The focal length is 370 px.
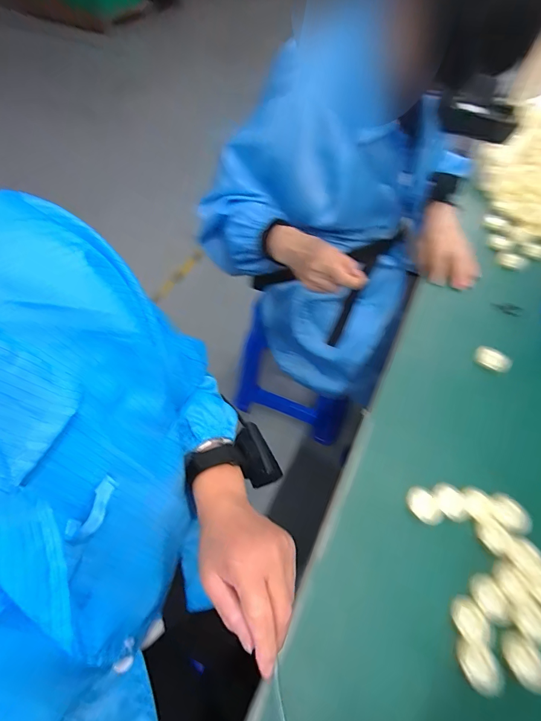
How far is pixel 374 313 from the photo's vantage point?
2.553 ft

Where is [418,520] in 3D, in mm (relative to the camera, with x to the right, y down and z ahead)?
(160, 173, 393)

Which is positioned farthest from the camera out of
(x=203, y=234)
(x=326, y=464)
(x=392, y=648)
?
(x=326, y=464)

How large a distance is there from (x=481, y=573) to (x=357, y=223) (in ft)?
1.806

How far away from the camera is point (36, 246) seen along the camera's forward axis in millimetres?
219

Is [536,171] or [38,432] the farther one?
[536,171]

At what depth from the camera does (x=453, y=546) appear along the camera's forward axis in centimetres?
37.9

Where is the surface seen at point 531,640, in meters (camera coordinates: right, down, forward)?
(0.241, 0.258, 0.337)

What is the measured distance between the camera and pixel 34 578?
192 millimetres

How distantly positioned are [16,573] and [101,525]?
0.226 ft

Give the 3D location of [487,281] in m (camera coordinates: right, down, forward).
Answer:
(0.364, -0.132, 0.612)

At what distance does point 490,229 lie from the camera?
0.693 meters

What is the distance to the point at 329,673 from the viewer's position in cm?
32.7

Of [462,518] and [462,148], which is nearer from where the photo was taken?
[462,518]

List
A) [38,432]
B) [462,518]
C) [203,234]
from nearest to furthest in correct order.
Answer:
[38,432]
[462,518]
[203,234]

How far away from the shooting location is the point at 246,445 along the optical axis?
1.321 ft

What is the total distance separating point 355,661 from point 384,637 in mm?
34

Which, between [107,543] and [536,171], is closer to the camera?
[107,543]

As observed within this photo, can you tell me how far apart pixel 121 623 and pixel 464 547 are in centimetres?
33.1

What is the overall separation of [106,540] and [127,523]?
0.019 meters

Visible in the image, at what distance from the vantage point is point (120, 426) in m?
0.261

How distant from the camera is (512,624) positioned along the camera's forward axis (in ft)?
1.134

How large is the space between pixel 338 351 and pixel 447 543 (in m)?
0.466
